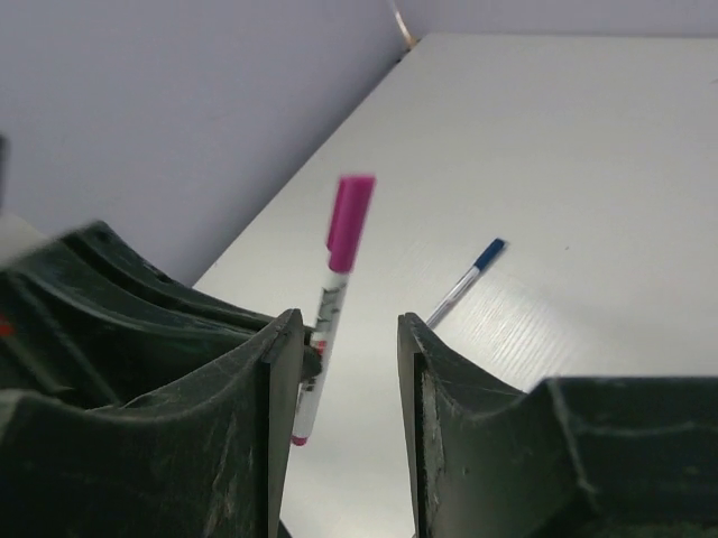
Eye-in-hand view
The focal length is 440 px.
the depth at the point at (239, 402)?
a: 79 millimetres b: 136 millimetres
a
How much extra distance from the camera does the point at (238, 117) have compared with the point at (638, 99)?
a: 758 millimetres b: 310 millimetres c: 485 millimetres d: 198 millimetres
d
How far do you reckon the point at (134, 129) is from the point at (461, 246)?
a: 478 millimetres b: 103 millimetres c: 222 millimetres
a
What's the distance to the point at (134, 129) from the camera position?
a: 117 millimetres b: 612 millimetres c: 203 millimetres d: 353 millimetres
b
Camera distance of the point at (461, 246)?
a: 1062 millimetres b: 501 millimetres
b
